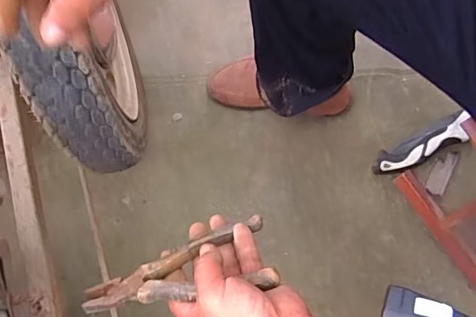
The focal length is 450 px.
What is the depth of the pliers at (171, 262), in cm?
39.9
